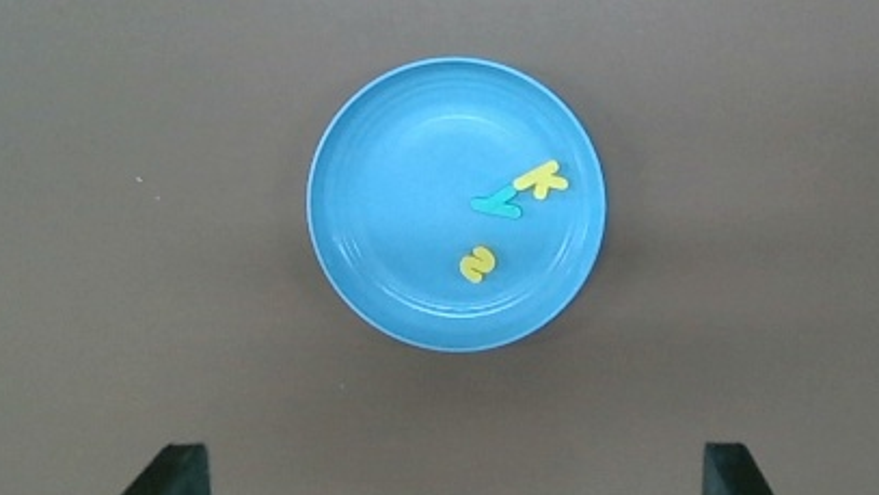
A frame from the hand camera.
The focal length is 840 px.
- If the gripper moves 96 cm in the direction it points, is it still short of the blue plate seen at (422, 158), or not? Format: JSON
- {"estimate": false}
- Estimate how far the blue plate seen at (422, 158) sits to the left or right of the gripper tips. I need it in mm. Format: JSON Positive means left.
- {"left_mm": 51}
